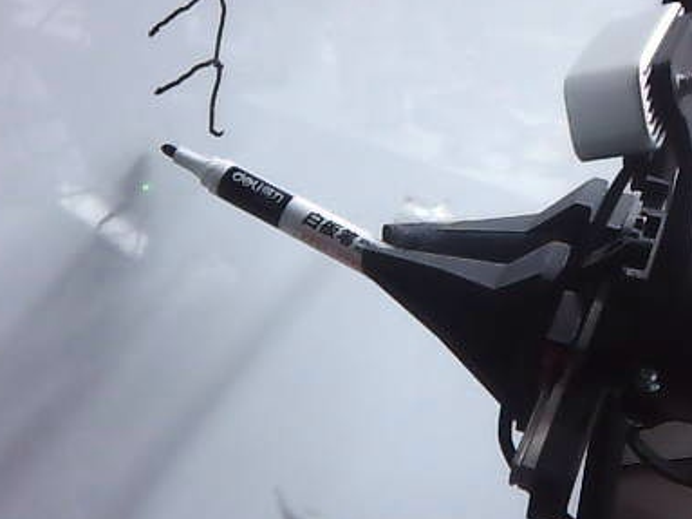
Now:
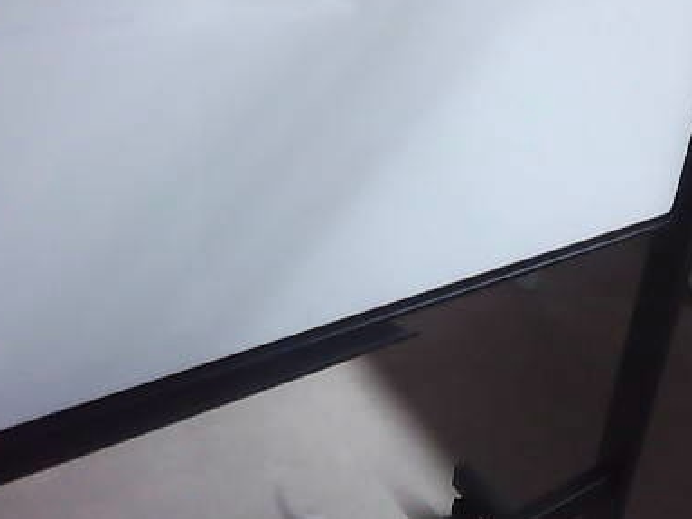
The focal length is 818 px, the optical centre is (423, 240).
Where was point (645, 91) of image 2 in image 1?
hidden
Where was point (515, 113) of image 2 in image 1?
[407, 516]
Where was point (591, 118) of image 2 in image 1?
[488, 485]
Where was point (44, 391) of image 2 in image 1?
out of view
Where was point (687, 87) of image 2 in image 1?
hidden
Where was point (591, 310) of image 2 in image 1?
hidden
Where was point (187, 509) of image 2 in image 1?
out of view
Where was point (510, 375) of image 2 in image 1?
out of view
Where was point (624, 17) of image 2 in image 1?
hidden
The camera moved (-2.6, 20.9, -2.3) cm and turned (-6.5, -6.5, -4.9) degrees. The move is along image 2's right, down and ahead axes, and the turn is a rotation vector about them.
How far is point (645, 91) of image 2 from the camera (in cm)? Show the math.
In image 1: hidden, so can't triangulate
Depth by eye ≈ 65.0 cm
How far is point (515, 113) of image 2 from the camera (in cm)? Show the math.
In image 1: (407, 516)
Lens distortion: small
Corrected for the turn = (407, 516) rotated by (6.5, 6.5, 4.9) degrees = (480, 418)
Disparity in y = 418 − 113 = 305 px
Pixels from centre = 418 − 240 = 178 px
Depth = (focal length × move down − pixels from centre × move ahead) ÷ disparity = (818 × 20.9 − 178 × (-2.3)) ÷ 305 = (17096.2 − (-409.4)) ÷ 305 = 17505.6 ÷ 305 = 57.4 cm
